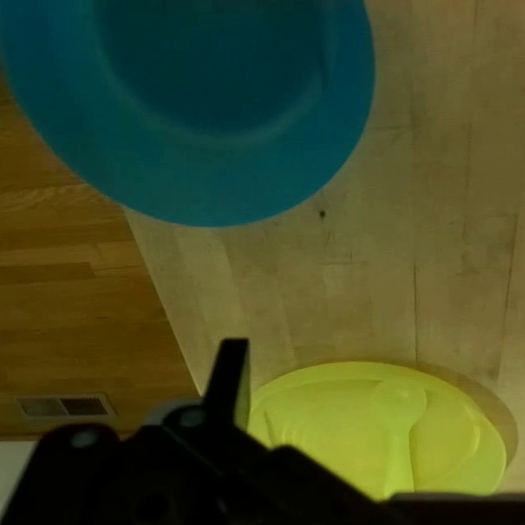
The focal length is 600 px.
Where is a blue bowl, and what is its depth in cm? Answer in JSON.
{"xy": [194, 99], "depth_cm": 24.4}
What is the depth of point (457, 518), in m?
0.091
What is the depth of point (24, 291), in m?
1.614
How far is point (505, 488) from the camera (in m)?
0.434
